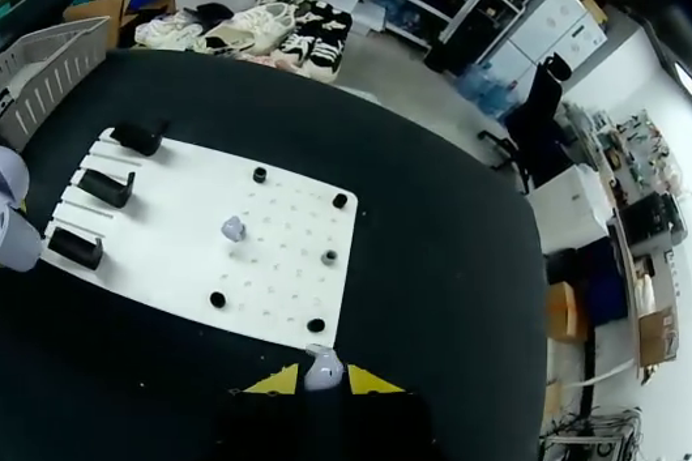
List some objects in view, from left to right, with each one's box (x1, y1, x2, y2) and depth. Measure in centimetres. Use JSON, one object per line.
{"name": "white pegboard", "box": [42, 129, 358, 349], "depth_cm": 21.8}
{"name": "black plastic hook", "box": [78, 170, 136, 208], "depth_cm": 17.1}
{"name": "black sneaker", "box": [303, 30, 346, 84], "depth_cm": 65.2}

